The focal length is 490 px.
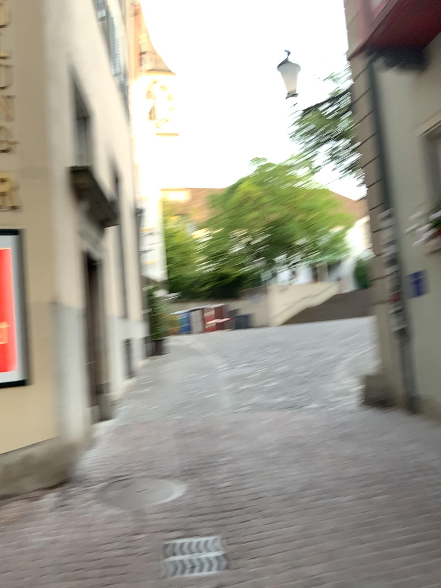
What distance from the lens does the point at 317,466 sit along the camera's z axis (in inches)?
176

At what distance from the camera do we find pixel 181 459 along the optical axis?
495cm

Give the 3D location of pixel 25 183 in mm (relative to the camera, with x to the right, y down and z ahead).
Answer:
(-1903, -1053, 4785)

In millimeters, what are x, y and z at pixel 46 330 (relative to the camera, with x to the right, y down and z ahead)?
(-1678, 368, 4715)

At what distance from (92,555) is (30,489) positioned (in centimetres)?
141

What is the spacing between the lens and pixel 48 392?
473 cm

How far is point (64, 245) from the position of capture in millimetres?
4816

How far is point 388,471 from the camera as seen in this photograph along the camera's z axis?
4.22 m

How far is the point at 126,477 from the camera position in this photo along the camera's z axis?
454cm

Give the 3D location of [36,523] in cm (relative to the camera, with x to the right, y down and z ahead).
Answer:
(-138, 173, 370)

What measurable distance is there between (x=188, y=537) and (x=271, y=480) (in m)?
1.09

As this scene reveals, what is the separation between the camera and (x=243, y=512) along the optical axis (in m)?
3.73

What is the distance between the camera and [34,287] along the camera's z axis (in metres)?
4.71

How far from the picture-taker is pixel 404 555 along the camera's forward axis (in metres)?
2.90
